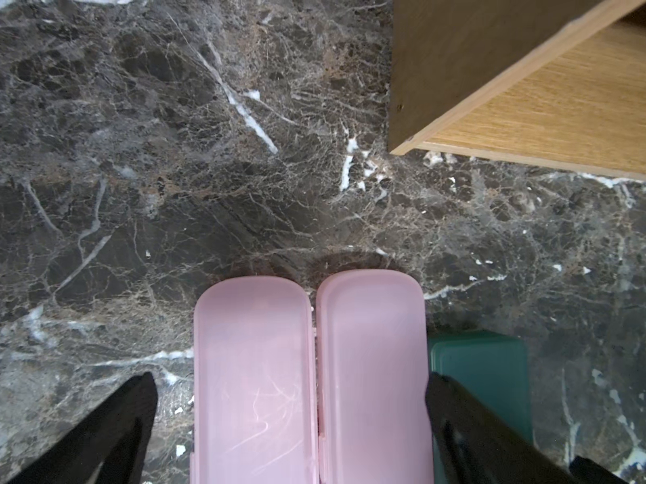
Is point (135, 259) at a shallower depth than point (270, 91)?
yes
How far does the camera sit from point (347, 266) (centimeters)? Digits only.
20.3
Between point (347, 266) and point (181, 329), what's the distance (centimeters)? Digits only.
12.1
